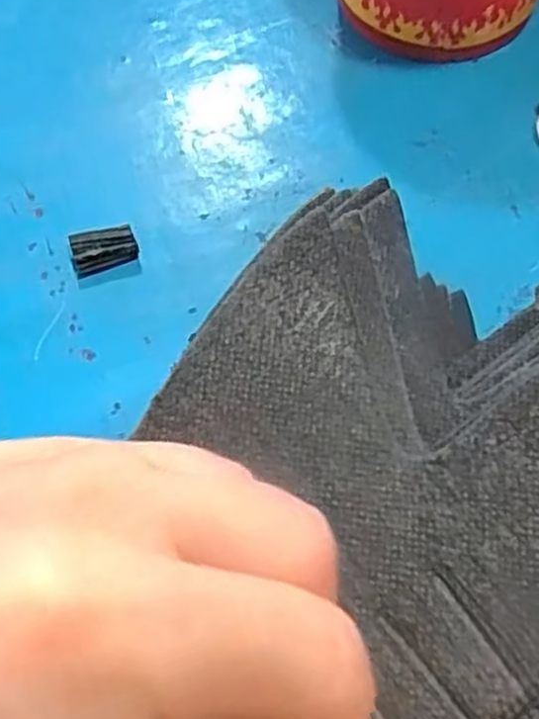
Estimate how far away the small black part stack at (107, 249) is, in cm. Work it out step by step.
Opposite edges: (70, 258), (136, 239)
Actual span ≈ 2.8 cm
Span in the image = √((136 − 70)² + (258 − 239)²) = 69 px
Focal length ≈ 780 px
Depth = focal length × actual span ÷ span in the image = 780 × 2.8 ÷ 69 = 31.7 cm
